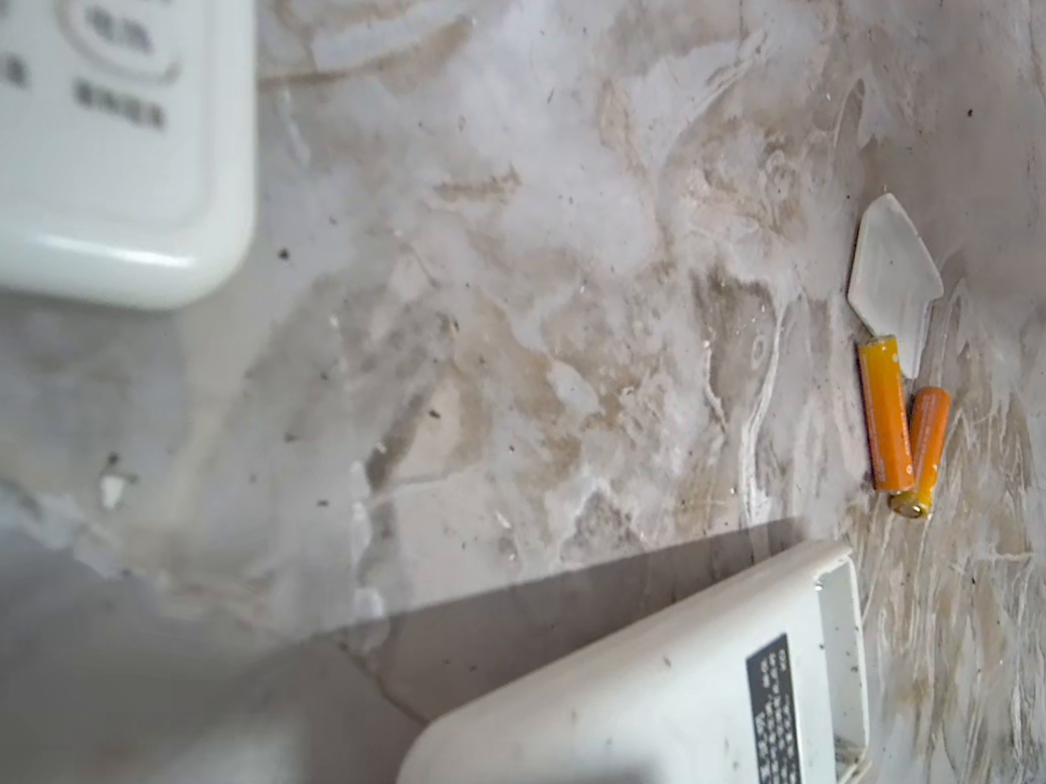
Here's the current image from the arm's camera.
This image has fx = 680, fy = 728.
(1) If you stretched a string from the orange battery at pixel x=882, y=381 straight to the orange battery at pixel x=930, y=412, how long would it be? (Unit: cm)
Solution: 3.4 cm
